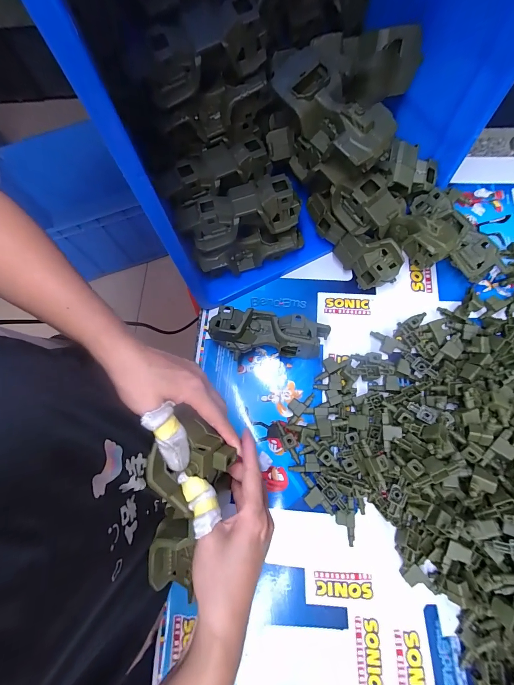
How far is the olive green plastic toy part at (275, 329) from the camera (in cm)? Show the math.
Edges: (207, 328), (326, 339)
Actual size ≈ 19.2 cm
Size in pixels = sqrt((326 - 207)^2 + (339 - 328)^2) = 120 px
Focal length ≈ 300 px
Distance from the camera = focal length * actual size / size in pixels = 300 * 19.2 / 120 = 48.0 cm
